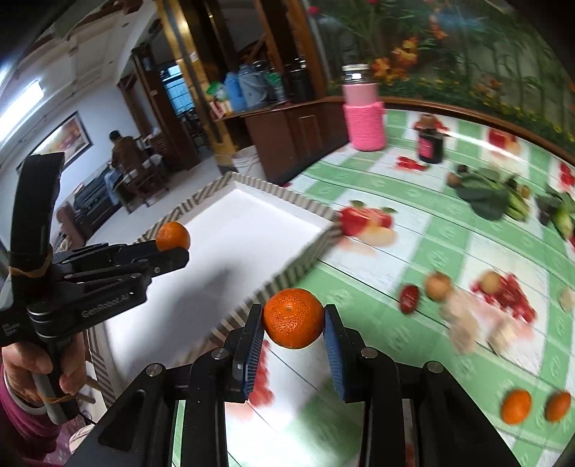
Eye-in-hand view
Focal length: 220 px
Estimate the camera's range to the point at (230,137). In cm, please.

About 179.4 cm.

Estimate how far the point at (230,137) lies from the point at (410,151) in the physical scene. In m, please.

Estimated: 1.847 m.

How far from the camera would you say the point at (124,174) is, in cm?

The point at (124,174) sits about 231.1 cm away.

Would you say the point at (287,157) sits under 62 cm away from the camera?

no

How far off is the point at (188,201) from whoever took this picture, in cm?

About 31.4 cm.

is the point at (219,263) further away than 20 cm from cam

yes

